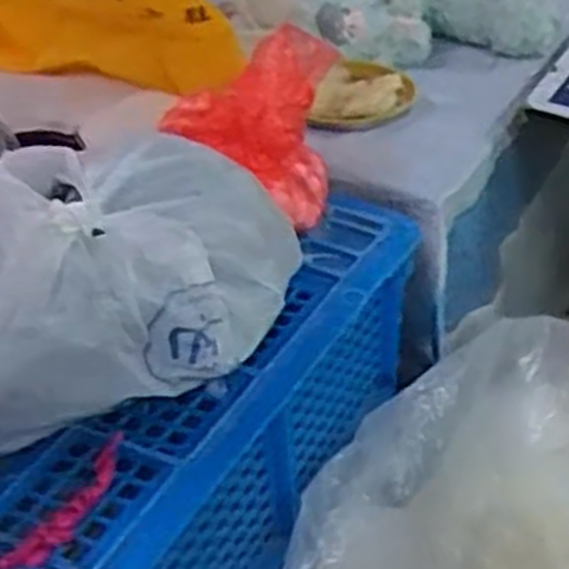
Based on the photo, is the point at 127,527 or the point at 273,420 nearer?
the point at 127,527

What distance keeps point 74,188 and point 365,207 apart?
279 mm

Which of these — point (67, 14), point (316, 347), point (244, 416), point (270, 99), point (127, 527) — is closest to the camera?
point (127, 527)

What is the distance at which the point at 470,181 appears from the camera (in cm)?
87.8

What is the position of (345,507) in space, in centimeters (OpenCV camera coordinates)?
(4.2, 15.4, 68.6)

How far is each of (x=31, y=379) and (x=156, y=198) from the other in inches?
5.15

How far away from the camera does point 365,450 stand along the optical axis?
72.7 centimetres

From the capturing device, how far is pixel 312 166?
758 millimetres

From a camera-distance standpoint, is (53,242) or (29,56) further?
(29,56)

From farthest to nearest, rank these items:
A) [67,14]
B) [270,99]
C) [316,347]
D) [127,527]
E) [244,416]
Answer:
1. [67,14]
2. [270,99]
3. [316,347]
4. [244,416]
5. [127,527]

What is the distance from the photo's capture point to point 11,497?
601 mm

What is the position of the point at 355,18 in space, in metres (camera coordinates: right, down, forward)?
(0.075, -0.281, 1.048)

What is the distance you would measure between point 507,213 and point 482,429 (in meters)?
0.286

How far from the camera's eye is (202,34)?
89.7cm

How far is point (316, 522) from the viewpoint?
674mm

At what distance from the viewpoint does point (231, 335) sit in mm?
607

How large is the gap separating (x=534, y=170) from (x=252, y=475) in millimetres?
560

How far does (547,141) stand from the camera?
1.064 meters

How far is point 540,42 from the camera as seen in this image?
1.014 metres

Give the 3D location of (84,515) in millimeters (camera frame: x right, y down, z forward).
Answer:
(-114, 132, 574)

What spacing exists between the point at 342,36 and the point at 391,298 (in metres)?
0.357

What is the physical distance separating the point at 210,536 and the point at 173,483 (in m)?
0.059

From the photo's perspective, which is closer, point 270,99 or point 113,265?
point 113,265
